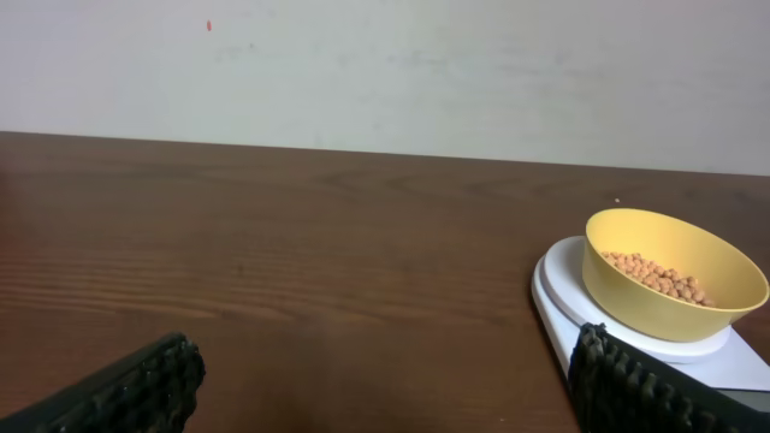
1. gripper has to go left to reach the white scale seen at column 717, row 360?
no
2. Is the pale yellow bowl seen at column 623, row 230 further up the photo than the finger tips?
yes
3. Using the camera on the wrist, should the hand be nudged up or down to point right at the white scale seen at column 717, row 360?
down
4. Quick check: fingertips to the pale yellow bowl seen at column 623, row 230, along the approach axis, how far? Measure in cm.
23.1
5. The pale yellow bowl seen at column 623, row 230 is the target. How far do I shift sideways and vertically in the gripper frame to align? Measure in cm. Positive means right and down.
(20.6, 8.8)
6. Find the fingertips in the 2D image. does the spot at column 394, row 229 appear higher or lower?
higher
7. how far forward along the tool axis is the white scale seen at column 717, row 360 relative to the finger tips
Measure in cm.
13.6
